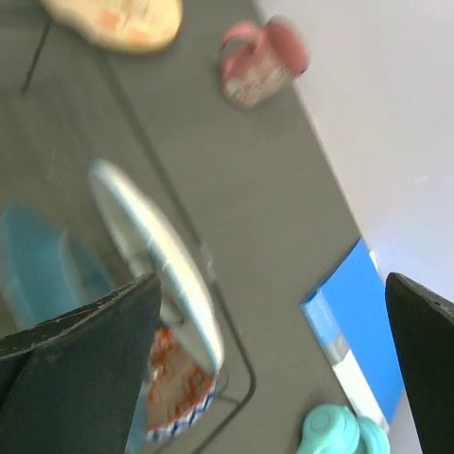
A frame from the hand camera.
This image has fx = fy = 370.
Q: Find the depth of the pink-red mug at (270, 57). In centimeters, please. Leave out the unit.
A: 51.1
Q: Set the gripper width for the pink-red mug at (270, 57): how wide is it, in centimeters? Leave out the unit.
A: 13.3
